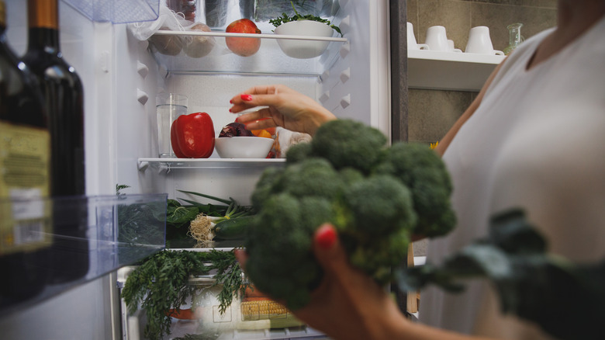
the broccoli floret at (347, 203)–the red bell pepper at (192, 136) distance	61.1 centimeters
camera range gap the white bowl at (303, 45) over point (312, 175)	62.3 centimeters
measured distance the white bowl at (303, 45) to point (316, 88)	21.2 centimeters
